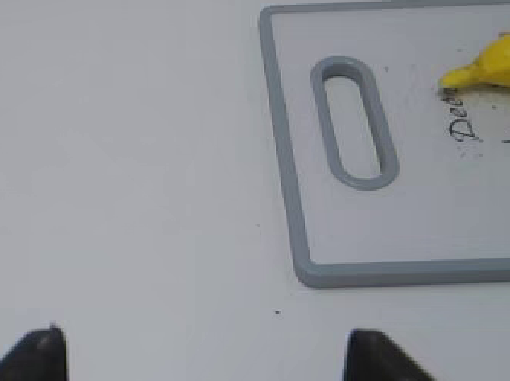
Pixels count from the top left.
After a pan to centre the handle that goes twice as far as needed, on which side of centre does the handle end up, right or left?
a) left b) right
a
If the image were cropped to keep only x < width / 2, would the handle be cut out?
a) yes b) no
a
